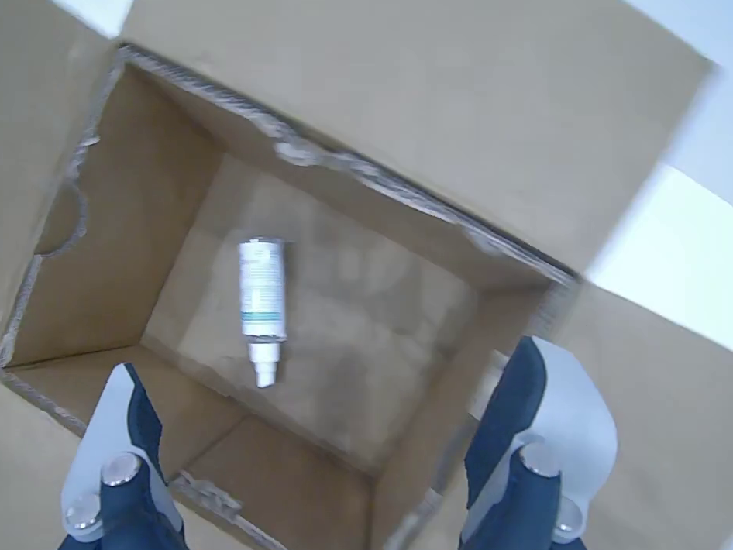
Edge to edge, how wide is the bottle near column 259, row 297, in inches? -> 1.6 in
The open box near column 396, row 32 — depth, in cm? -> 18.7 cm
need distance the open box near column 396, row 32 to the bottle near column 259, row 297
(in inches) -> 8.7 in
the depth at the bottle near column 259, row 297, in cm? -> 33.3 cm
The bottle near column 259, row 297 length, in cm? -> 13.8 cm
